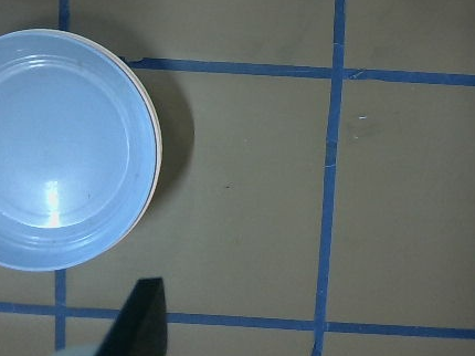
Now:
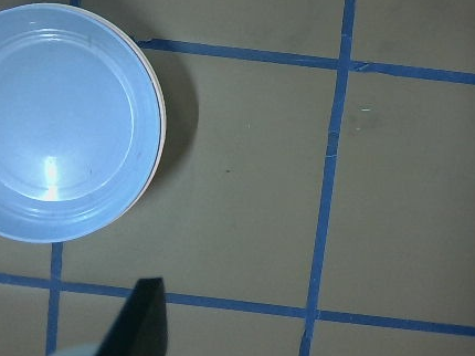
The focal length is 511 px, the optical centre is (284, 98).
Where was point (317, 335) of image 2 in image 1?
[327, 347]
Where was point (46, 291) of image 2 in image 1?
[52, 317]
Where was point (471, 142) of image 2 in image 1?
[470, 143]
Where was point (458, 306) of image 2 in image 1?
[467, 311]
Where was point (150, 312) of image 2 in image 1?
on the gripper
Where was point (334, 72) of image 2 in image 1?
[328, 81]
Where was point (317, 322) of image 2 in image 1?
[326, 334]
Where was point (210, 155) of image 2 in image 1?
[208, 172]
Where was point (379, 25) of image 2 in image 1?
[370, 32]
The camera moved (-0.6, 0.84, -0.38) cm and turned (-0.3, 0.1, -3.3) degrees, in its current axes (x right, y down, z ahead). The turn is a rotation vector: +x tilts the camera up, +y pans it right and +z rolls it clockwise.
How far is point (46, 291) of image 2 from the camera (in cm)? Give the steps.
In image 1: (52, 317)
Lens distortion: small
Without the rotation = (52, 317) rotated by (0.3, -0.1, 3.3) degrees = (39, 300)
Parallax in y = 300 - 291 = 9 px, too small to triangulate
Depth ≈ 49.5 cm
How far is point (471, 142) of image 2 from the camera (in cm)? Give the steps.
In image 1: (470, 143)
Lens distortion: small
Without the rotation = (470, 143) rotated by (0.3, -0.1, 3.3) degrees = (466, 151)
Parallax in y = 151 - 142 = 9 px, too small to triangulate
Depth ≈ 47.3 cm
